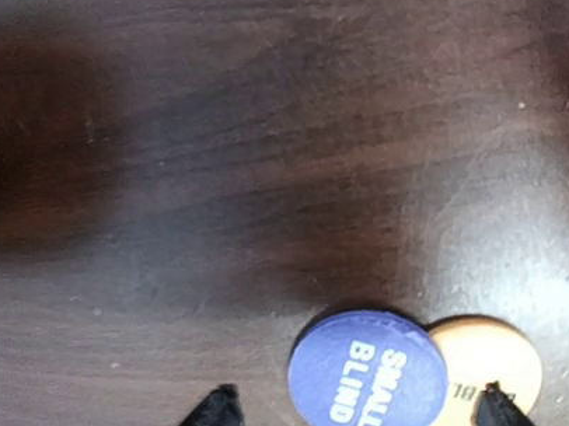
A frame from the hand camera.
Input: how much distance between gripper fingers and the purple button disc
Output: 1.2 in
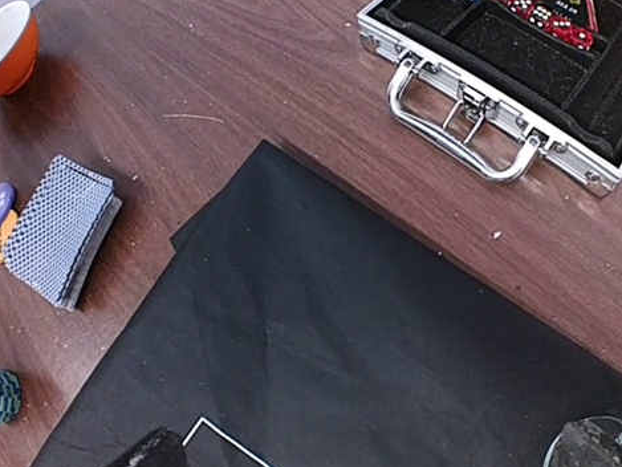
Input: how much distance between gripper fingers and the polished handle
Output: 8.6 in
